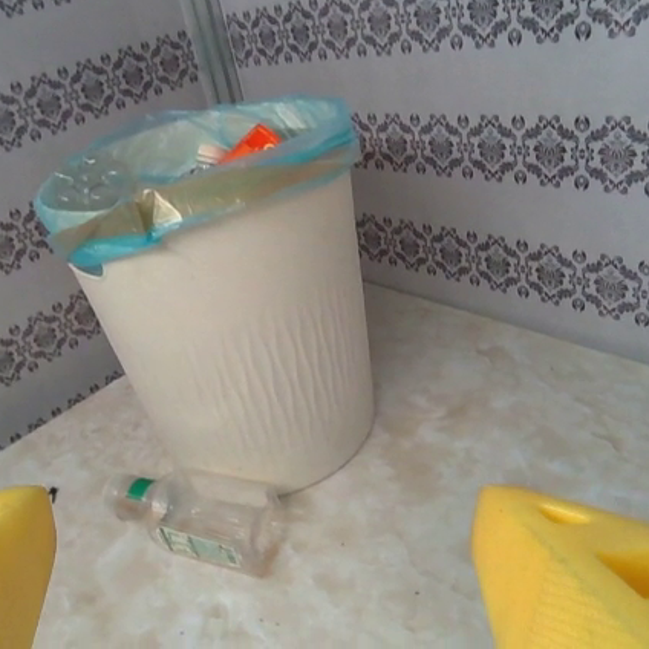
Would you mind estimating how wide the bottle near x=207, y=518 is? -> Somewhere near 7.0 cm.
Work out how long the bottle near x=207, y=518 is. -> It's 16.0 cm long.
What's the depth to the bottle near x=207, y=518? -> I'd estimate 49.1 cm.
